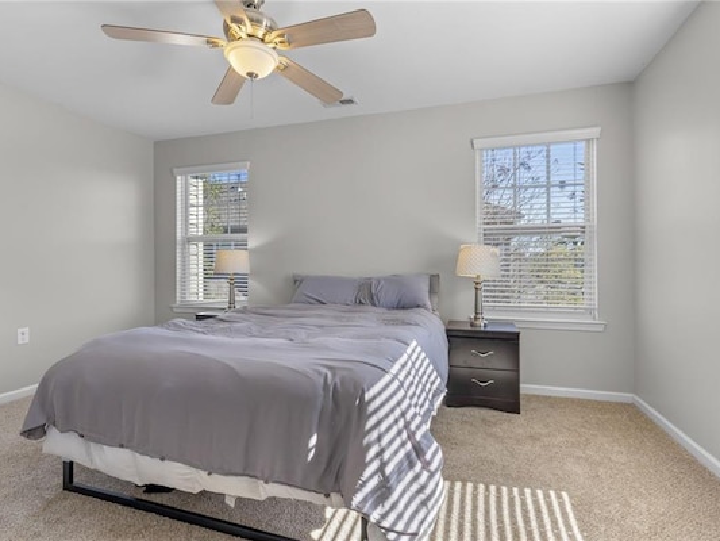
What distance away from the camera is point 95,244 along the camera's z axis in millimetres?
3889

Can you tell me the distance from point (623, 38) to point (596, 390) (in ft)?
8.28

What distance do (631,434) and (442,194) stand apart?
223 centimetres

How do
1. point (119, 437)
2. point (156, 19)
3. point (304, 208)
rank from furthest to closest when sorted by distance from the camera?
point (304, 208) → point (156, 19) → point (119, 437)

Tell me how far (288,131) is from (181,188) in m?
1.47

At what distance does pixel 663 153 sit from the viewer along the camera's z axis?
2541 millimetres

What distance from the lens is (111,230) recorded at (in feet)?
13.3

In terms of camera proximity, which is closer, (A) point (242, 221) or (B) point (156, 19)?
(B) point (156, 19)

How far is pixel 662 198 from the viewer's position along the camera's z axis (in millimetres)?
2574

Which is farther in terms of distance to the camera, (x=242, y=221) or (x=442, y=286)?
(x=242, y=221)

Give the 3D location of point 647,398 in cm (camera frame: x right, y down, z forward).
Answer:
(206, 91, 279)

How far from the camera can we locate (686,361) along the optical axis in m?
2.28

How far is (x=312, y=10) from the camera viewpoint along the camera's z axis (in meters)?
2.19

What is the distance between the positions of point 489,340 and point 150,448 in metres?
2.26

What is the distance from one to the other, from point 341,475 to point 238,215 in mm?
3488

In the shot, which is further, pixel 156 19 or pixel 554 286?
pixel 554 286

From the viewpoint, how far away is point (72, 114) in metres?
3.66

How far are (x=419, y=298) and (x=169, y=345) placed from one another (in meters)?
1.91

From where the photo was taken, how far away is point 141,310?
4.42 m

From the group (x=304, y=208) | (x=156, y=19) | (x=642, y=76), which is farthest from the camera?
(x=304, y=208)

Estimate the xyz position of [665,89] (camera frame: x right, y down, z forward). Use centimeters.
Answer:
(198, -117, 252)

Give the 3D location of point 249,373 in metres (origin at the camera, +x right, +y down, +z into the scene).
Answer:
(-0.41, 0.38, 1.44)

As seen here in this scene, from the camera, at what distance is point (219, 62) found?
9.26 ft
